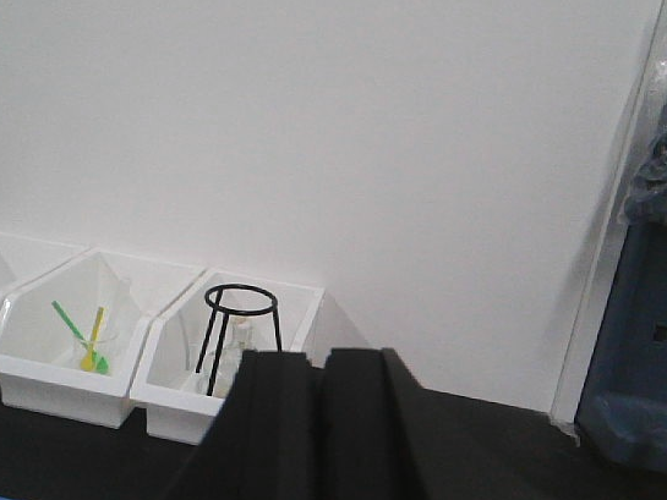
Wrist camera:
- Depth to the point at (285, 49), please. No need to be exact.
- 71 centimetres
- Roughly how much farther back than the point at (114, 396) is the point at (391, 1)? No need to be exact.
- 9 centimetres
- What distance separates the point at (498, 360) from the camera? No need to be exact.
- 78 centimetres
